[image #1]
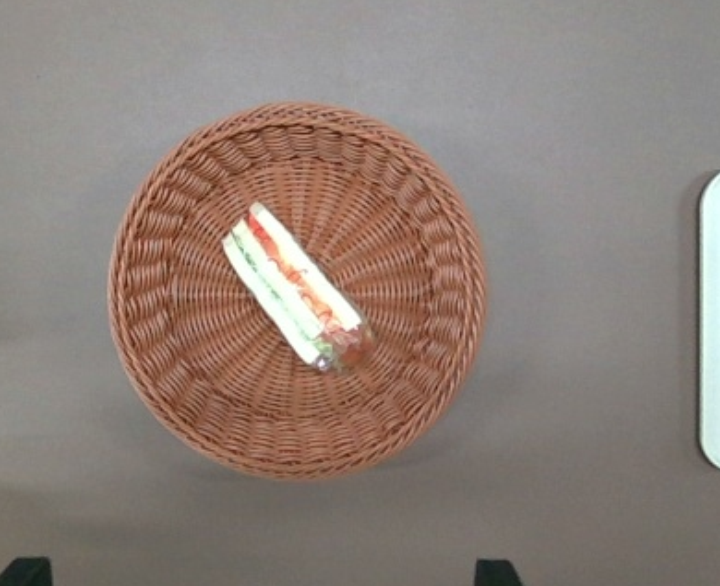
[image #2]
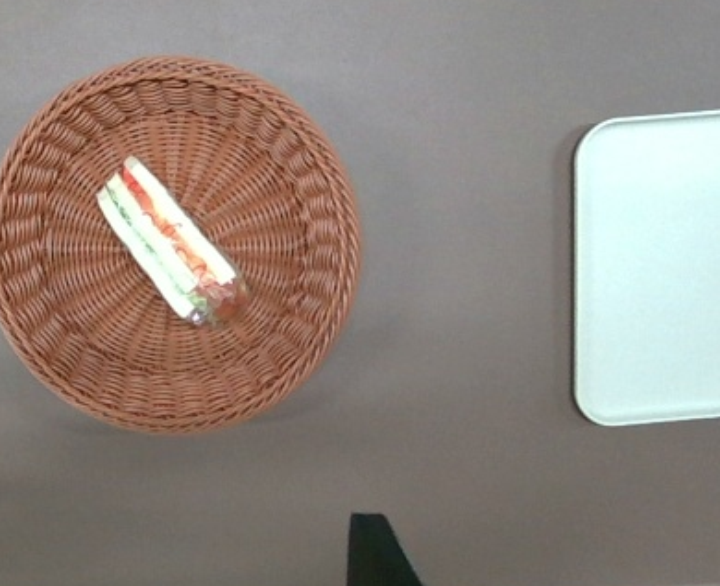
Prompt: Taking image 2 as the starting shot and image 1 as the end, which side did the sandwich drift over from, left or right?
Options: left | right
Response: left

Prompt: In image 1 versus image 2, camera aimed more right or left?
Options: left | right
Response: left

